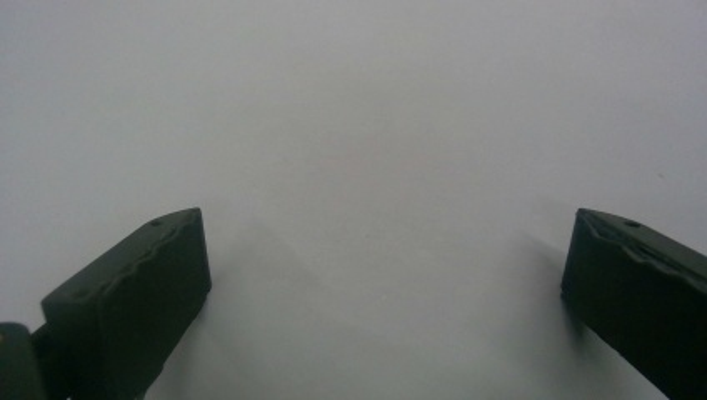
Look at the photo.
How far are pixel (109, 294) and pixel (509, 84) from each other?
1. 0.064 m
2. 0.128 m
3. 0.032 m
2
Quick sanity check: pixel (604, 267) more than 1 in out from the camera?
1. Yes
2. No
1
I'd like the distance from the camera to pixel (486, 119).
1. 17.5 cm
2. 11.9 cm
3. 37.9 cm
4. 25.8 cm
2
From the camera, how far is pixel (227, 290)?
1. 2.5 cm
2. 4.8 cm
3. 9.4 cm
3
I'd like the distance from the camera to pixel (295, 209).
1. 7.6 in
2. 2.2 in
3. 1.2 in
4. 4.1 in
4
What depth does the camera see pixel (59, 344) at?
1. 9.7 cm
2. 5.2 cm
2
